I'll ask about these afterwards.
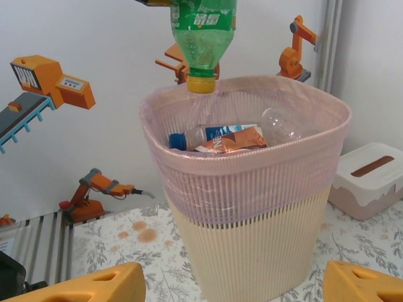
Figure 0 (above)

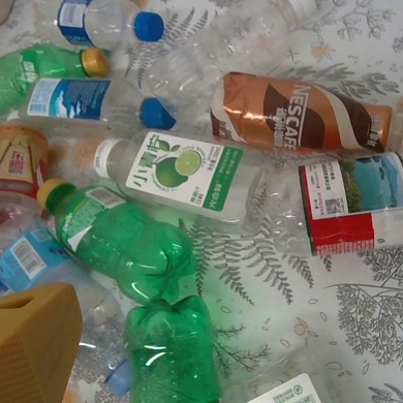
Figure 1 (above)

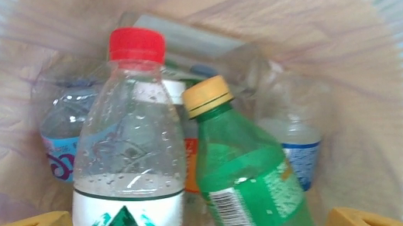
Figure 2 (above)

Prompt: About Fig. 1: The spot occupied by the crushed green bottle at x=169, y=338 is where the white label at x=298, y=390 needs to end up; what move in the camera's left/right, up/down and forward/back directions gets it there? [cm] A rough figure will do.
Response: left 8 cm, up 2 cm, forward 3 cm

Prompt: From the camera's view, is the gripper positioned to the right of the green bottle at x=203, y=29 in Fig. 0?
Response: yes

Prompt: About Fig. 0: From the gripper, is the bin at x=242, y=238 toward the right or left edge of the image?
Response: right

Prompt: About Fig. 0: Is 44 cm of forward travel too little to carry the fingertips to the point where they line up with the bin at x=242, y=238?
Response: no

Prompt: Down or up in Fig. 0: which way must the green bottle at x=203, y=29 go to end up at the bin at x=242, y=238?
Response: down

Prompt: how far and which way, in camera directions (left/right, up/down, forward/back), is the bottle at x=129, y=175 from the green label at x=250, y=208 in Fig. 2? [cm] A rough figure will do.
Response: left 6 cm, up 2 cm, back 2 cm

